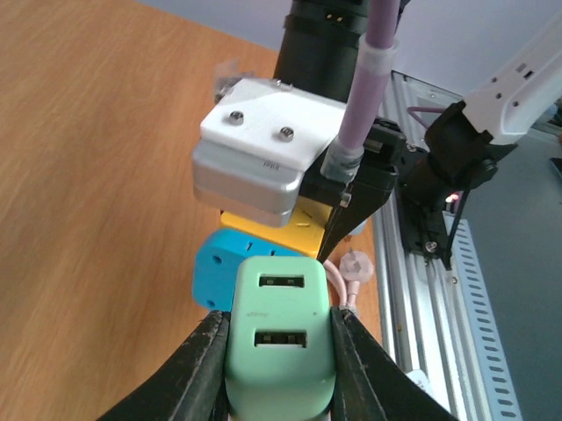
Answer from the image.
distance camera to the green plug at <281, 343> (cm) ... 8.5
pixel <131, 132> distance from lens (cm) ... 40.5
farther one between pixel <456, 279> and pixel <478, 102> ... pixel <456, 279>
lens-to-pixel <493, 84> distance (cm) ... 35.3
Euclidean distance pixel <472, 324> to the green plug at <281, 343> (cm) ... 41.7
